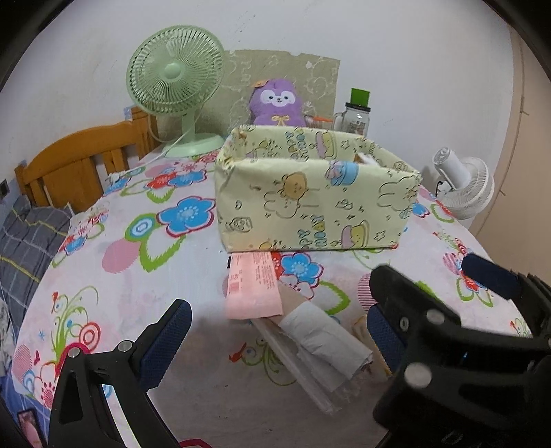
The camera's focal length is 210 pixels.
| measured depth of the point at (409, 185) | 17cm |
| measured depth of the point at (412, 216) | 30cm |
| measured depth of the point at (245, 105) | 54cm |
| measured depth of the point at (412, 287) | 7cm |
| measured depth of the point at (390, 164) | 22cm |
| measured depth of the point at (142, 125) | 47cm |
